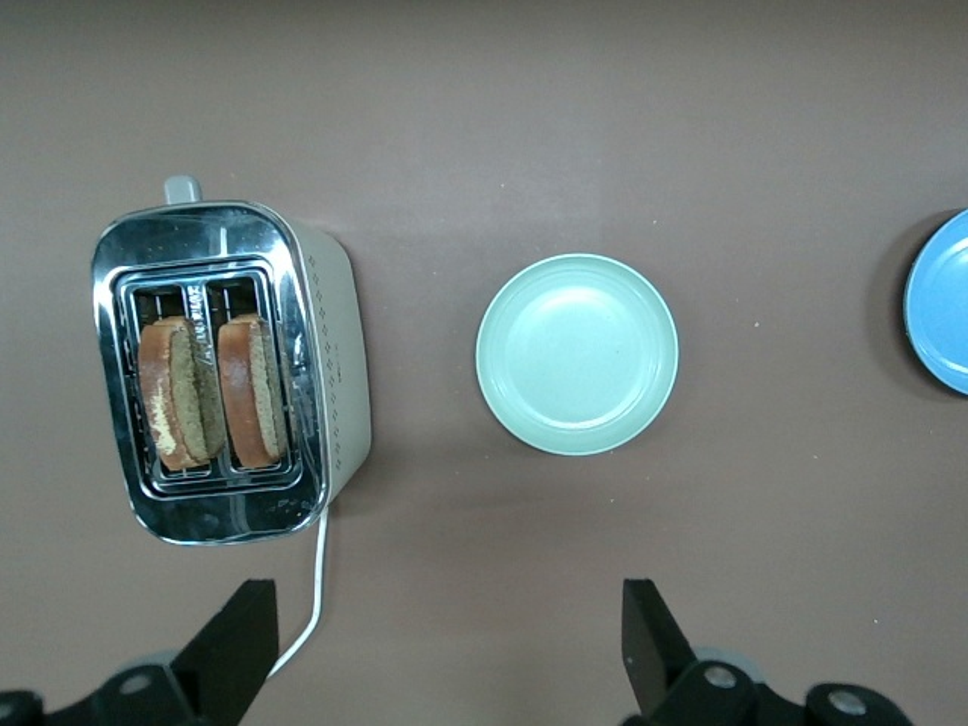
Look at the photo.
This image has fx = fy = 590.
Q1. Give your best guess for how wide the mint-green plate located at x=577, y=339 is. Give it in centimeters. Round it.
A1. My estimate is 20 cm.

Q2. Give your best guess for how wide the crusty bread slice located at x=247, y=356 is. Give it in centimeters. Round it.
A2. My estimate is 4 cm.

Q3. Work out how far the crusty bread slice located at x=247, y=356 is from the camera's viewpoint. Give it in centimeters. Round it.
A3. Somewhere near 38 cm.

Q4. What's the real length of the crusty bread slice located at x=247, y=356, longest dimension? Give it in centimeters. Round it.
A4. About 10 cm, I think.

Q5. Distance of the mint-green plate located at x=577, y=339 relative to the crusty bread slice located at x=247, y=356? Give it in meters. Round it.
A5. It's about 0.32 m.

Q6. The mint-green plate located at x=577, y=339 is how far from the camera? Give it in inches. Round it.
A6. 23 in.

